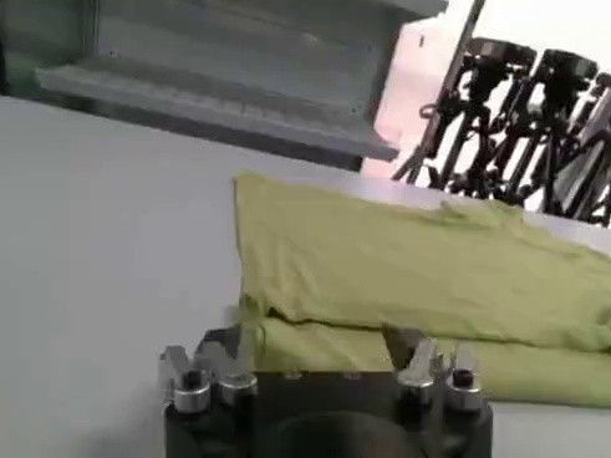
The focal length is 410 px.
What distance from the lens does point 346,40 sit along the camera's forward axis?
131.5 cm

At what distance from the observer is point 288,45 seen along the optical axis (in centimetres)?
129.7

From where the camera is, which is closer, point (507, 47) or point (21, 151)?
point (21, 151)

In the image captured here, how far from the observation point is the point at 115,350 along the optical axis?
215 millimetres

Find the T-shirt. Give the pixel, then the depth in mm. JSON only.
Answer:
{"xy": [438, 280], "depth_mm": 379}

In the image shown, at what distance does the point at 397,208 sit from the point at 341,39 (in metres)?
0.985

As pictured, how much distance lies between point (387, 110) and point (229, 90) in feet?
1.810

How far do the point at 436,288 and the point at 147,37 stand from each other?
1232 millimetres

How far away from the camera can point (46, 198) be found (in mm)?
331

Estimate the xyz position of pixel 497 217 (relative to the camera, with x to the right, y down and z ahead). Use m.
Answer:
(0.269, -0.016, 0.585)

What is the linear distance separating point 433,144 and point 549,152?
1.278 feet

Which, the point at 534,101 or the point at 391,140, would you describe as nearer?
the point at 391,140

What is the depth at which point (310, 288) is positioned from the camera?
31.3 cm

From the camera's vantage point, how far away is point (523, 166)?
1.354 metres

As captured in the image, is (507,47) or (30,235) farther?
(507,47)

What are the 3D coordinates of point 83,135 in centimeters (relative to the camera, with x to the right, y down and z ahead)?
(-26.2, -11.1, 47.4)

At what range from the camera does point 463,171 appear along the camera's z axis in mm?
1345

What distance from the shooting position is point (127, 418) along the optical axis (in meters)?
0.183
